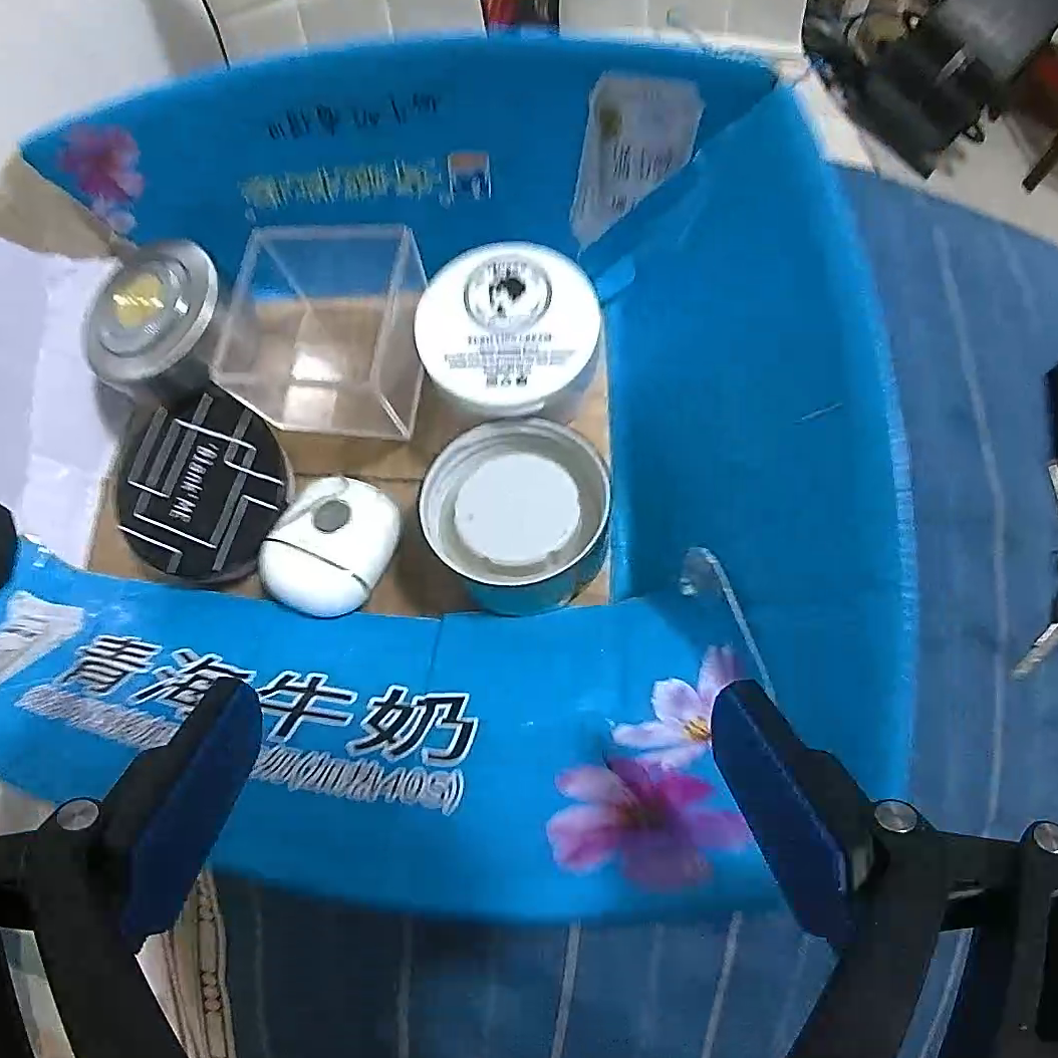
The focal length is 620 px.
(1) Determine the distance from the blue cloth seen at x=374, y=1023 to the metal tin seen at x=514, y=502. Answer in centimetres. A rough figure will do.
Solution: Approximately 23 cm.
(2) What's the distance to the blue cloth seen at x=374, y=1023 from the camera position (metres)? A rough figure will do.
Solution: Roughly 0.19 m.
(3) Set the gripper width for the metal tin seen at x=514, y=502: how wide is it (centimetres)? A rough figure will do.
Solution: About 6 cm across.
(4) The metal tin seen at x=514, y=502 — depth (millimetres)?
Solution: The metal tin seen at x=514, y=502 sits about 207 mm away.
